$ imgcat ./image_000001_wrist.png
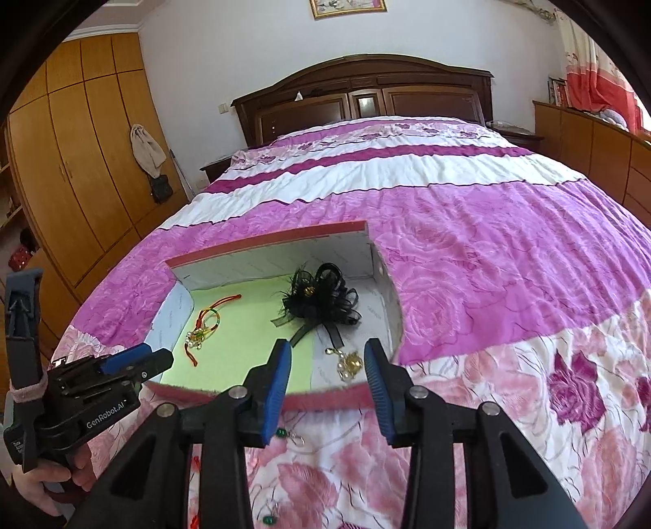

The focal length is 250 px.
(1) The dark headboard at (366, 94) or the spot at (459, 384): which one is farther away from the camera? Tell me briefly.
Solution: It would be the dark headboard at (366, 94).
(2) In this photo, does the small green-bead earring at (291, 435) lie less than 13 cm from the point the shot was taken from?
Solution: No
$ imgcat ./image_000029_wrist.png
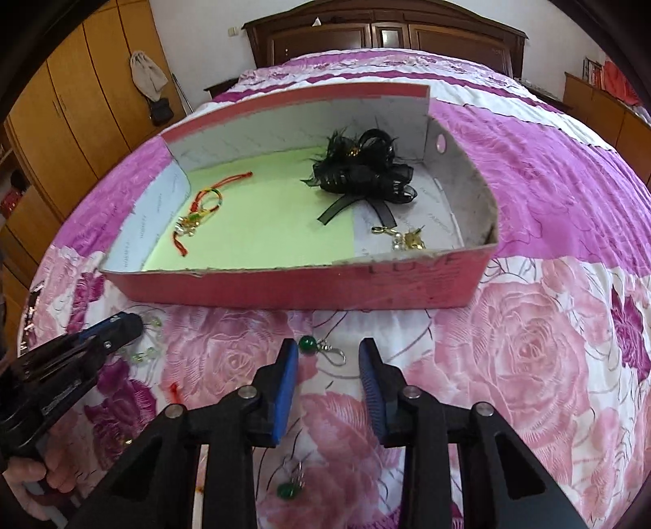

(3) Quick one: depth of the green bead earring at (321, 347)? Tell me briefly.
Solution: Roughly 13.3 cm from the viewpoint.
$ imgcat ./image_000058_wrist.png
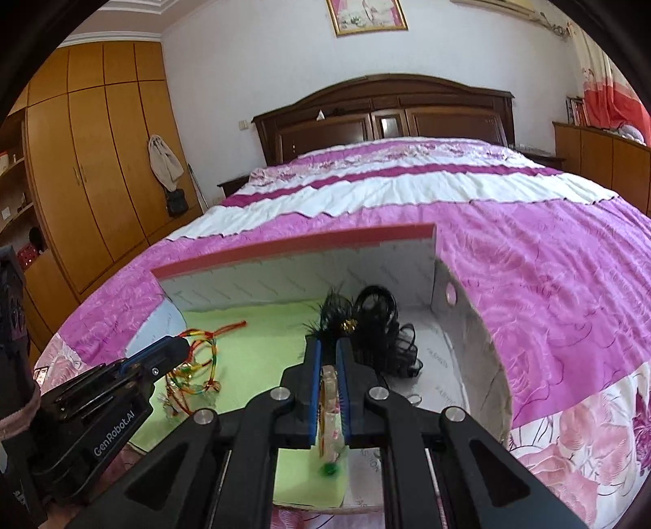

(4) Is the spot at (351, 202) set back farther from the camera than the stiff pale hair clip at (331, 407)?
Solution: Yes
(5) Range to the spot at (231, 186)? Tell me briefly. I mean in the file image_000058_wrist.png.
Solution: 173.9 cm from the camera.
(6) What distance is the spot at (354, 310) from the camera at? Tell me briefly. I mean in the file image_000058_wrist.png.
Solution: I'd estimate 17.0 cm.
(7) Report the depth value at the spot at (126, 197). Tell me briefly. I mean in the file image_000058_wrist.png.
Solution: 140.2 cm or so.
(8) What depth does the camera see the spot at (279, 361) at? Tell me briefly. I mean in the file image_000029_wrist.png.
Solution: 10.1 cm from the camera.
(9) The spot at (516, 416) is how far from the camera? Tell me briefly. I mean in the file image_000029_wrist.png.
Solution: Roughly 8.5 cm.
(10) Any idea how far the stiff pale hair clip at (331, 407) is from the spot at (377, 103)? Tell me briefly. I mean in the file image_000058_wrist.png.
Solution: Just about 193.1 cm.
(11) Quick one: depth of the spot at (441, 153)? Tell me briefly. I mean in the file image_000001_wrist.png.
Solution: 70.6 cm from the camera.
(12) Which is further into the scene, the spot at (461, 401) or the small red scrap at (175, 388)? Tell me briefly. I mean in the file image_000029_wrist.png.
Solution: The small red scrap at (175, 388) lies farther out.
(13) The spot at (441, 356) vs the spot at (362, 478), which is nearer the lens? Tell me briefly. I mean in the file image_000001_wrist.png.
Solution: That would be the spot at (362, 478).
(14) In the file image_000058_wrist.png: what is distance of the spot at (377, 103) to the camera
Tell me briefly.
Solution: Maybe 143.7 cm.
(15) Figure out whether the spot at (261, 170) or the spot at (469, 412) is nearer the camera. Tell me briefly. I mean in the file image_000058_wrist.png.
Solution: Looks like the spot at (469, 412).
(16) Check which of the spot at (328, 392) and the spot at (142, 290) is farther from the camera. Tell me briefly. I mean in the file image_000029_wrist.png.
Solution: The spot at (142, 290) is more distant.
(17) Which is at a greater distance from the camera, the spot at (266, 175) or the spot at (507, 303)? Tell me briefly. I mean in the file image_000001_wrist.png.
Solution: Farther: the spot at (266, 175)
